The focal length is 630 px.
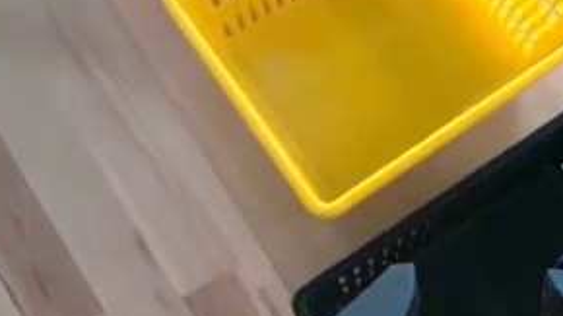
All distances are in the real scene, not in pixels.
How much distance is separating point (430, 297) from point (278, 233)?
0.381 ft

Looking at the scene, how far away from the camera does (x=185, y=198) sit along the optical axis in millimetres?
462

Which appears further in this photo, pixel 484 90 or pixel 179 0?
pixel 484 90

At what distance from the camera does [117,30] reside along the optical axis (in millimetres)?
494

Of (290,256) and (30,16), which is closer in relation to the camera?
(290,256)

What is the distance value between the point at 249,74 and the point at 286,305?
0.17m

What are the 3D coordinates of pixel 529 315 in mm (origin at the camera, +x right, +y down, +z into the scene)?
(169, 108, 403)

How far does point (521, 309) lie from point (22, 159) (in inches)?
13.96

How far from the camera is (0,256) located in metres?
0.46

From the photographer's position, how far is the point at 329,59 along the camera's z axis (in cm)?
47.8

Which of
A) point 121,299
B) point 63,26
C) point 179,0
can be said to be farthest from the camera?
point 63,26

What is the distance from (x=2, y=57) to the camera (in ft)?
1.61

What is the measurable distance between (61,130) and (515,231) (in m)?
0.32

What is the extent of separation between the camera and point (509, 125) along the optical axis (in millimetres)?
468

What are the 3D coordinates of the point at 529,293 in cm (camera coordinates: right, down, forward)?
(16.9, 9.4, 40.6)

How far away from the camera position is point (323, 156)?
46.1 centimetres

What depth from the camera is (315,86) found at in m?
0.47

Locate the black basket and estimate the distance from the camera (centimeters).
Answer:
(492, 282), 40.8 centimeters
